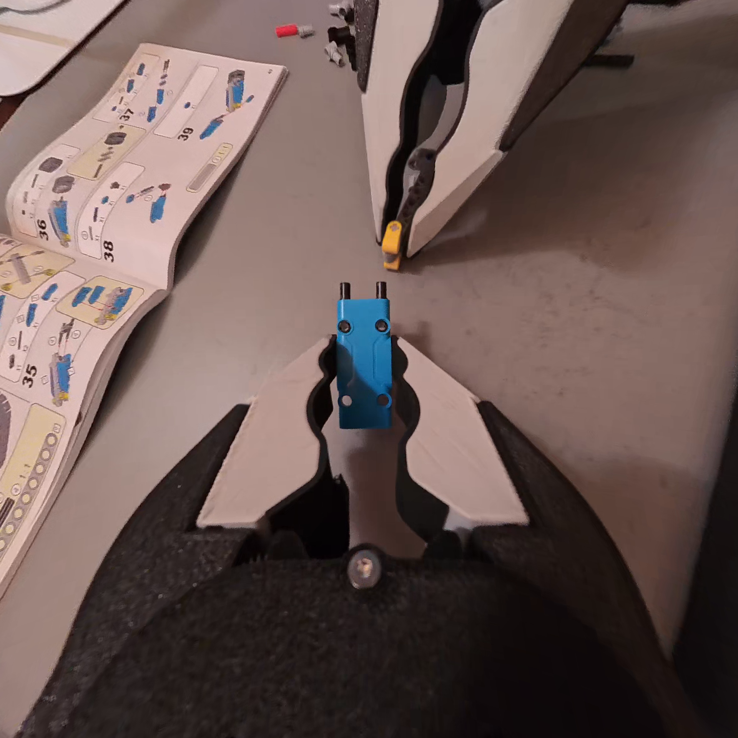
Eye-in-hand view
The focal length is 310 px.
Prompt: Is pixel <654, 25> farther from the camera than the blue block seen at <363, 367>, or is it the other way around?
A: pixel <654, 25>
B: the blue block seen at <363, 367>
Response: A

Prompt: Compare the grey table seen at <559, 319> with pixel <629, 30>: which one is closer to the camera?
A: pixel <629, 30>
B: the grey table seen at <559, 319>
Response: B

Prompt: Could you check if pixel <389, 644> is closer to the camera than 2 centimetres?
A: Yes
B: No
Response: B

